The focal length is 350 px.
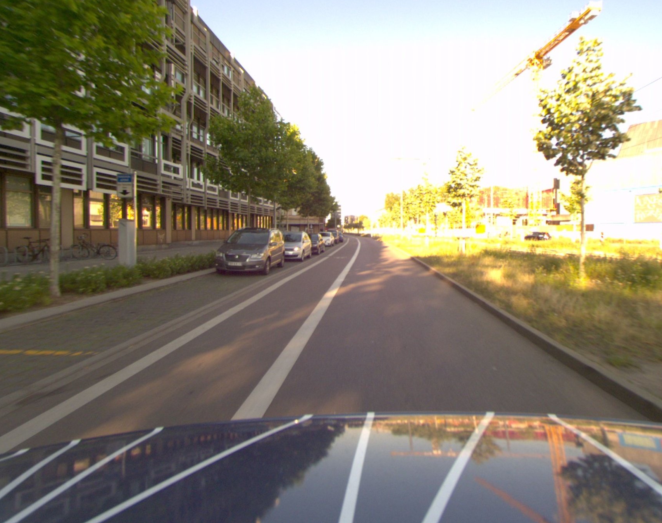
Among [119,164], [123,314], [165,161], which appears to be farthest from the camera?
[165,161]

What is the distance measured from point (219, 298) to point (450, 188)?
13634 millimetres

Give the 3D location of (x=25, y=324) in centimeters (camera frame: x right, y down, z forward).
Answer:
(-512, 104, 677)

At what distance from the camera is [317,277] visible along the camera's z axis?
512 inches

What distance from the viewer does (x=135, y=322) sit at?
7.19 metres

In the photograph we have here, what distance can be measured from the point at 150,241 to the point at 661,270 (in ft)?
79.2

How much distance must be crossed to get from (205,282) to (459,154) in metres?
13.9

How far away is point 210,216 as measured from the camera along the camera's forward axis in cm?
3596

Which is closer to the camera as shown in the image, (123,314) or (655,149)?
(123,314)

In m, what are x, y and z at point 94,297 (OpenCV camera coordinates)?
(-5.22, 0.77, 8.68)

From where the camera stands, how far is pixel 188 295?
9.76 metres

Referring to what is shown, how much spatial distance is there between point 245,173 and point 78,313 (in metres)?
13.4

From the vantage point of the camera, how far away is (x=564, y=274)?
8.69 metres

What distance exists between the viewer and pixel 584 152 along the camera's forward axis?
7.69 m

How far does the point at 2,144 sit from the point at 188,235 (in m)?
18.5

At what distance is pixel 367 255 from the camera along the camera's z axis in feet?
77.5

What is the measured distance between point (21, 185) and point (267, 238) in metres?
10.2

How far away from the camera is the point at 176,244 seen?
26.6m

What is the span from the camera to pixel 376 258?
67.7 ft

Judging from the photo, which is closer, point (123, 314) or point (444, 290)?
point (123, 314)

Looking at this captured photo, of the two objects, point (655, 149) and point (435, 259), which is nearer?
point (435, 259)

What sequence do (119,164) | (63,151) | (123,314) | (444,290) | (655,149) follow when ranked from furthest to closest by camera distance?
(655,149), (119,164), (63,151), (444,290), (123,314)

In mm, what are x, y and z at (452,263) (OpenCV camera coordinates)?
(5305, 103, 14722)
